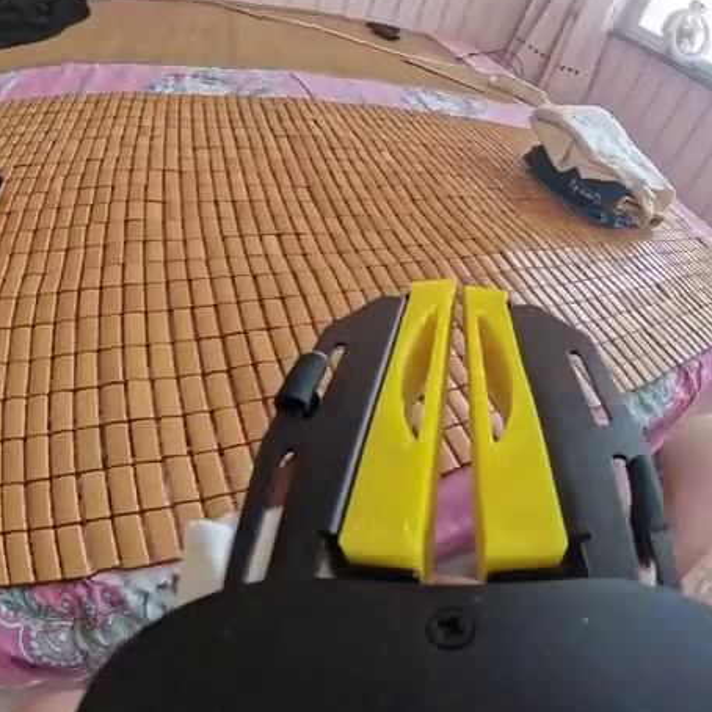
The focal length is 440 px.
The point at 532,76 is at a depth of 183.0 cm.
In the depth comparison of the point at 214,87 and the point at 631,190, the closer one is the point at 631,190.
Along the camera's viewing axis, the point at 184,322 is 46.0 cm out.
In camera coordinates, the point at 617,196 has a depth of 74.9 cm.
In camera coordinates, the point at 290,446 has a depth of 8.3 cm.
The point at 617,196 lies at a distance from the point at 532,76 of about 158.2 cm.
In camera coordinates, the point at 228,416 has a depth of 40.4 cm.
